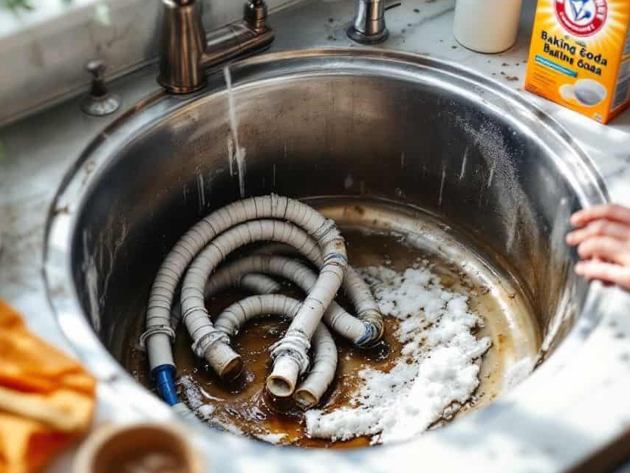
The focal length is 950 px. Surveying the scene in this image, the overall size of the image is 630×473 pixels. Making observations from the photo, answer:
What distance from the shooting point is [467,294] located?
4.62 ft

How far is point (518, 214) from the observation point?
137 centimetres

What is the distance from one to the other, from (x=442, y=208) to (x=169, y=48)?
495 mm

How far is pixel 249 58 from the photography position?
53.9 inches

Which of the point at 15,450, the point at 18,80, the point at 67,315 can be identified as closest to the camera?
the point at 15,450

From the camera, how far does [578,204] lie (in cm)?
122

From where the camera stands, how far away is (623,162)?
1239 mm

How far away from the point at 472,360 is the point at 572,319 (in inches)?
6.9

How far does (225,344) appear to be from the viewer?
127cm

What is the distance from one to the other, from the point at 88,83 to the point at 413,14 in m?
0.51

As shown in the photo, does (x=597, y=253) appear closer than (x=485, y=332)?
Yes

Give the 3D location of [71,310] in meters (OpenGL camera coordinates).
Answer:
(-0.26, -0.08, -1.03)

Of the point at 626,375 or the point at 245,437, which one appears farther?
the point at 245,437

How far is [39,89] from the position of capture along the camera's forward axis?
1.25 metres

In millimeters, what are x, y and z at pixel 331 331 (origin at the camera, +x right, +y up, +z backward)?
(23, -135, -1356)

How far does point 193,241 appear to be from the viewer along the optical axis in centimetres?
135

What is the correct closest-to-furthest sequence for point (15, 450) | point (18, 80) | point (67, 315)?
point (15, 450)
point (67, 315)
point (18, 80)

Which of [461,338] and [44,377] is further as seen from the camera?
[461,338]

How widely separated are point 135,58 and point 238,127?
0.17 meters

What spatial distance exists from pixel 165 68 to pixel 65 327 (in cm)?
44

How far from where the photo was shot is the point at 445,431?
0.94 meters

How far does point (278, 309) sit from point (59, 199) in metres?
0.36

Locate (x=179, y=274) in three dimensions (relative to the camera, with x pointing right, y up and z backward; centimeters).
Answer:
(-19, -5, -133)
